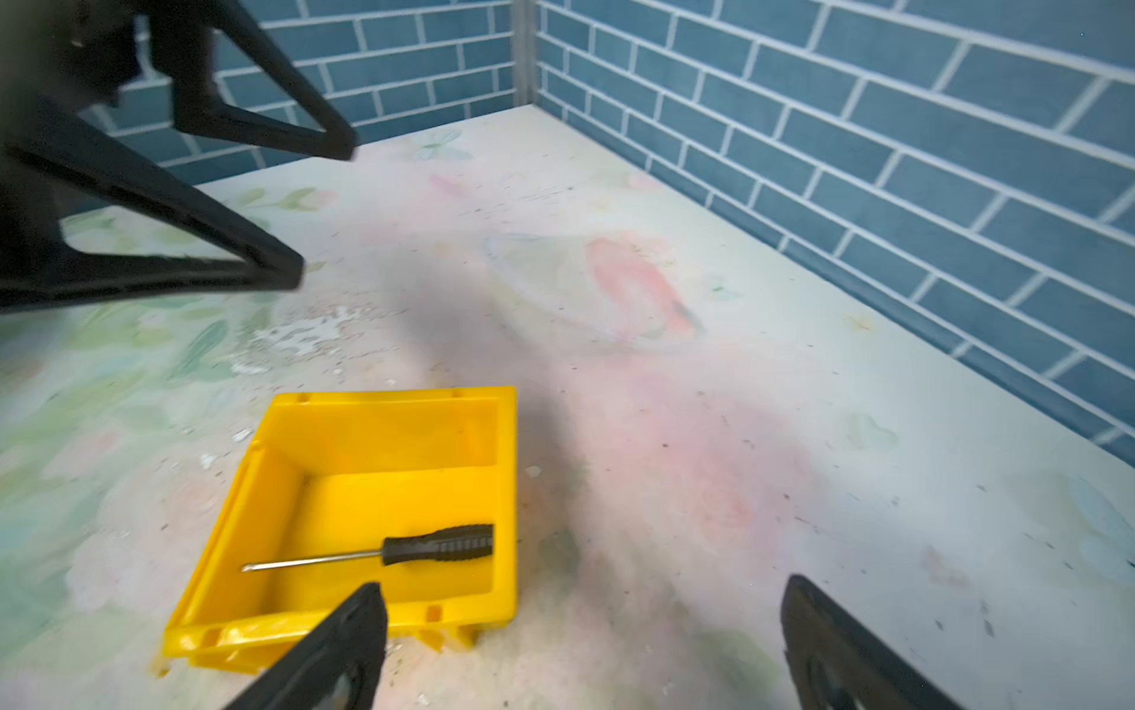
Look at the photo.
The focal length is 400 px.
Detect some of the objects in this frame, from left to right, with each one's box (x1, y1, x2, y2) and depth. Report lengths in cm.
- yellow plastic bin: [163, 388, 517, 673], 28.4 cm
- black handled screwdriver: [241, 524, 494, 572], 24.3 cm

